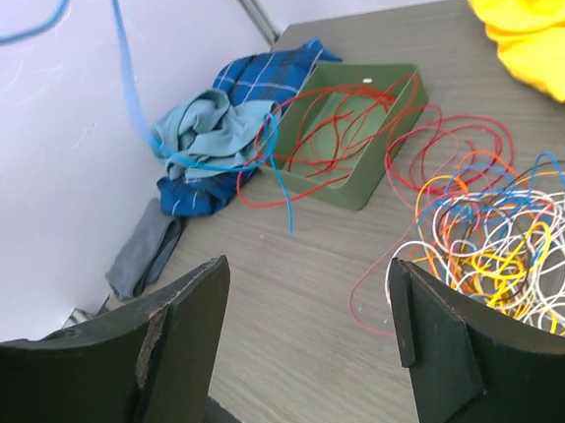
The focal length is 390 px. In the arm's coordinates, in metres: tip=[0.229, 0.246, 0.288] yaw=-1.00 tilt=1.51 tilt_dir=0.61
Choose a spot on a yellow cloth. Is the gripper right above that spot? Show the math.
Yellow cloth: pixel (563, 38)
Going straight down, the gripper lands at: (465, 399)
Gap right in the image: about 0.192 m
Gap up in the image: about 0.342 m
Image right, in the arm's axes = (cos(yaw), sin(yaw)) = (cos(-1.00), sin(-1.00)) = (0.540, -0.841)
Image up, in the arm's axes = (-sin(yaw), cos(yaw)) = (0.841, 0.540)
Move = gap right * image right + gap up * image up = 0.192 * (0.540, -0.841) + 0.342 * (0.841, 0.540) = (0.391, 0.023) m
Goal = tip + move = (0.229, 0.246) + (0.391, 0.023) = (0.620, 0.269) m
Length of the move = sqrt(0.391^2 + 0.023^2) = 0.392 m
Lined up (within 0.02 m)? 0.392 >= 0.02, so no
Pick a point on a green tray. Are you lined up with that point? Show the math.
Green tray: pixel (348, 193)
Going straight down, the gripper lands at: (465, 399)
Gap right in the image: about -0.079 m
Gap up in the image: about 0.235 m
Image right, in the arm's axes = (cos(yaw), sin(yaw)) = (cos(-1.00), sin(-1.00)) = (0.540, -0.841)
Image up, in the arm's axes = (-sin(yaw), cos(yaw)) = (0.841, 0.540)
Move = gap right * image right + gap up * image up = -0.079 * (0.540, -0.841) + 0.235 * (0.841, 0.540) = (0.155, 0.193) m
Goal = tip + move = (0.229, 0.246) + (0.155, 0.193) = (0.384, 0.439) m
Length of the move = sqrt(0.155^2 + 0.193^2) = 0.248 m
Lined up (within 0.02 m)? 0.248 >= 0.02, so no
